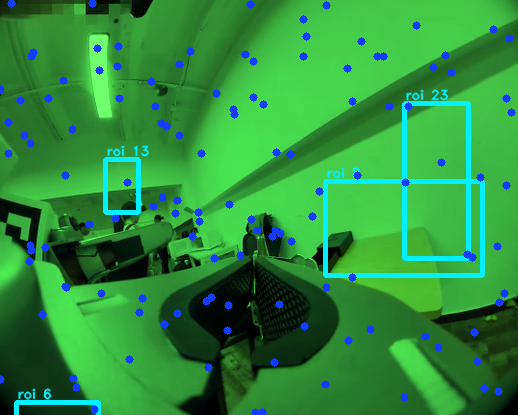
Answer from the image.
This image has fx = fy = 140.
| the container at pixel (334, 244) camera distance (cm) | 82.5 |
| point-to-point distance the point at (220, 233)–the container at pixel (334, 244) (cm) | 206.7 |
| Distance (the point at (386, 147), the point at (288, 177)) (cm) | 78.1 |
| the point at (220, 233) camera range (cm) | 254.0 |
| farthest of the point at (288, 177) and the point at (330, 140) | point at (288, 177) |
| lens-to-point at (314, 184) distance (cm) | 107.0 |
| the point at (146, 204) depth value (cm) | 414.6 |
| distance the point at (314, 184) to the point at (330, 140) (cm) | 35.0 |
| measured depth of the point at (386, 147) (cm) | 64.4 |
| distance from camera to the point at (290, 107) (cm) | 89.1 |
